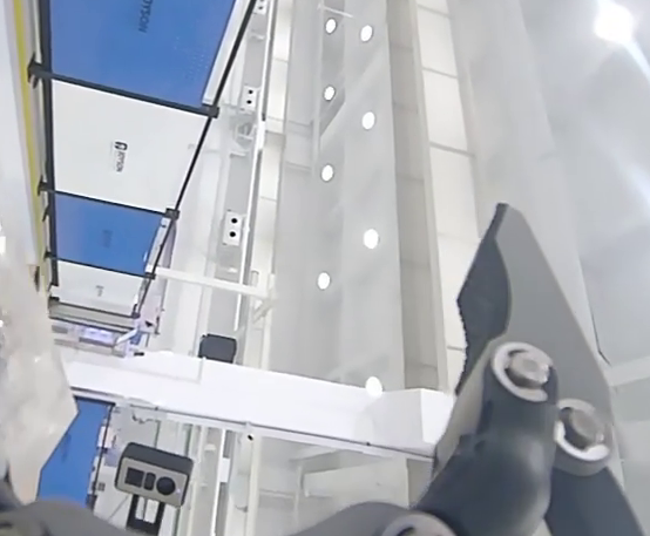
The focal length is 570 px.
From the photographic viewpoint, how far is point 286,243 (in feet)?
25.077

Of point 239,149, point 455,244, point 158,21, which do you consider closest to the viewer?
point 158,21

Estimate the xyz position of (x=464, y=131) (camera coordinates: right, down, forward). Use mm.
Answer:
(1481, -1463, 6231)

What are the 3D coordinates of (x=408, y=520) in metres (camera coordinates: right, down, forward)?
(0.009, 0.027, 0.068)

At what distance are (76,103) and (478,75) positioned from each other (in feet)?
14.330

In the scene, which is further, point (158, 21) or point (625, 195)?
point (625, 195)

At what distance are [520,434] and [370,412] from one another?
628.0 centimetres

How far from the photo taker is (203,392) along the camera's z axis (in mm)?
6536

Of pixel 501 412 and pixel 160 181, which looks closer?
pixel 501 412

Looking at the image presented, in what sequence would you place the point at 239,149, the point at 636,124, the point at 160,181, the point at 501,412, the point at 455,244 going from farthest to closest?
the point at 239,149 > the point at 455,244 > the point at 636,124 > the point at 160,181 > the point at 501,412

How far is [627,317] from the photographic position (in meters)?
5.250

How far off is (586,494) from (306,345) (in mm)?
7441

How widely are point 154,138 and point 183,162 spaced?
0.302 meters

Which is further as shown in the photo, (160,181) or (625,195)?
(625,195)

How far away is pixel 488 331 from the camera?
0.348 feet

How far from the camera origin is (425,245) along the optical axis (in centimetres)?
641.7

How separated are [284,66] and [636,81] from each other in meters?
4.106

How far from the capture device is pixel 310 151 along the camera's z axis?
7.762 m

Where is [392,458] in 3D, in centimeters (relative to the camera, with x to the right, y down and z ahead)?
(66.3, 193.8, 631.5)

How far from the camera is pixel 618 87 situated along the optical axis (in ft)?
16.617

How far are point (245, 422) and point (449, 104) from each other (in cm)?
412.2

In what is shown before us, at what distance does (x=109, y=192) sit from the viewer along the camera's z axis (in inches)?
162.17

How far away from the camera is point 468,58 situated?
20.095 feet
